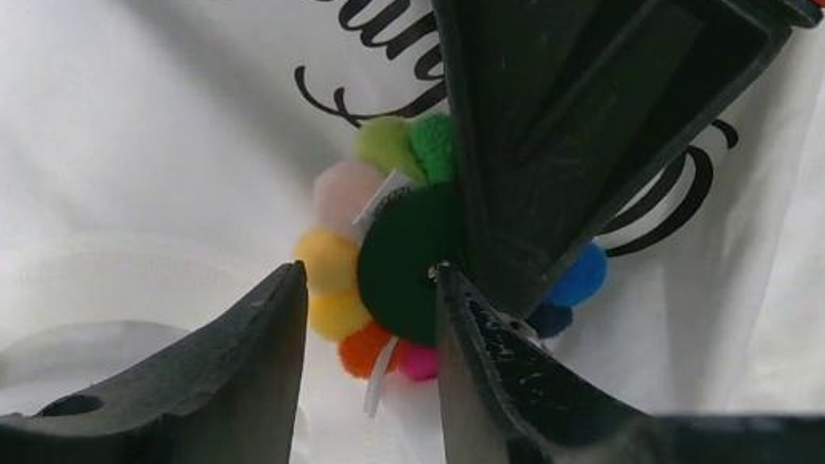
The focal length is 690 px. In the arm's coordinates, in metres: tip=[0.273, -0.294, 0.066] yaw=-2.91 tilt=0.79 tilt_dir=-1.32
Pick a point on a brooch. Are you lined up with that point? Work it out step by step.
Brooch: at (409, 263)
Spot straight below the gripper: (372, 275)
Offset right in the picture ≈ 0.009 m
Offset up in the picture ≈ 0.003 m
Picture right, in the arm's axes = (cos(yaw), sin(yaw)) = (cos(-2.91), sin(-2.91)) = (-0.973, -0.230)
Picture up, in the arm's axes = (-sin(yaw), cos(yaw)) = (0.230, -0.973)
Move = offset right * picture right + offset up * picture up = 0.009 * (-0.973, -0.230) + 0.003 * (0.230, -0.973) = (-0.008, -0.005) m
Goal = tip + move = (0.273, -0.294) + (-0.008, -0.005) = (0.265, -0.299) m
Length of the move = sqrt((-0.008)^2 + (-0.005)^2) = 0.009 m
Lined up (within 0.02 m)? 0.009 < 0.02, so yes
